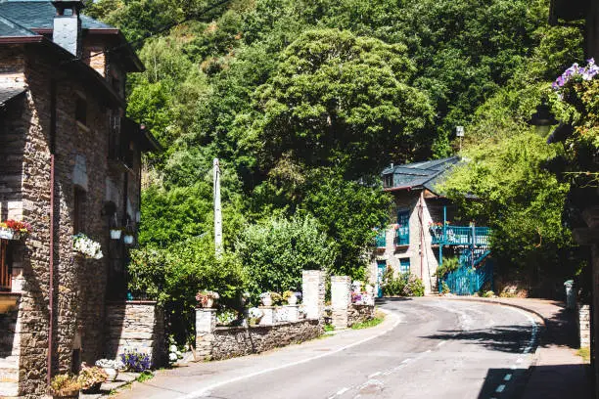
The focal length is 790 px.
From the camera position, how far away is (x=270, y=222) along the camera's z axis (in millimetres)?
31328

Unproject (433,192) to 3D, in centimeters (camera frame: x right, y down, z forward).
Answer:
(827, -45, 4900)

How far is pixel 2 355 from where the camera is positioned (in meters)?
14.6

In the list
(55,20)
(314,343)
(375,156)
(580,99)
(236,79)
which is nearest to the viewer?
(580,99)

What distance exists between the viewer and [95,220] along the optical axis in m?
19.4

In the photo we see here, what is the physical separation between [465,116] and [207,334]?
42.6 metres

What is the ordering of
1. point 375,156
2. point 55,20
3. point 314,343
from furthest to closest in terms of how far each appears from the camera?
point 375,156 → point 314,343 → point 55,20

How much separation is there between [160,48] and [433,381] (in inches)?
2326

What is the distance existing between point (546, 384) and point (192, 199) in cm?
3578

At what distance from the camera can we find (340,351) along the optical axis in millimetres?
23469

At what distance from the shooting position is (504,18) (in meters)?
62.4

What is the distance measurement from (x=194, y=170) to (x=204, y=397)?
39.7 m

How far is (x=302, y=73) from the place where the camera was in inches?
1688

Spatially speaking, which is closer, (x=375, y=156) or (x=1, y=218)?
(x=1, y=218)

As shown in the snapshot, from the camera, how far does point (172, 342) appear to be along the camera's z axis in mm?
21672

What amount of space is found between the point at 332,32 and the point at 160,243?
16.5 meters

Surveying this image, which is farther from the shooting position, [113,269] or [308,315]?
[308,315]

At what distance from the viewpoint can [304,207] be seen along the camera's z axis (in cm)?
3700

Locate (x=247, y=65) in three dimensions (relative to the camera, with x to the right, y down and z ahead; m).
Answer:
(-3.53, -9.08, 53.38)

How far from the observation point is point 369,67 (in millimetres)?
42281

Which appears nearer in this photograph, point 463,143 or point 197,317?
point 197,317

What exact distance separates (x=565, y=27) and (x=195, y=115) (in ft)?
110

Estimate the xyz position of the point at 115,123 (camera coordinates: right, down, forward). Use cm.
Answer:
(-501, -206, 2148)
